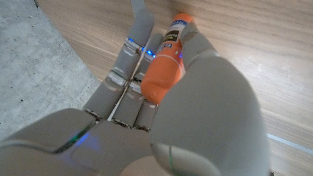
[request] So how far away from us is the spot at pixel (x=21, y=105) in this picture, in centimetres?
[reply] 29.8
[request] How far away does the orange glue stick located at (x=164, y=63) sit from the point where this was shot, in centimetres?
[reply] 10.9
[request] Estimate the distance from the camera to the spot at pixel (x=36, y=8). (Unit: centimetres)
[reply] 27.6
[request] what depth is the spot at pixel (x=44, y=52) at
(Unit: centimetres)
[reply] 31.0
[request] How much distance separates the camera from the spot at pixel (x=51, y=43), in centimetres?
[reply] 31.7
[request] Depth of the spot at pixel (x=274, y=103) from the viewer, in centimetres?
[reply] 19.1
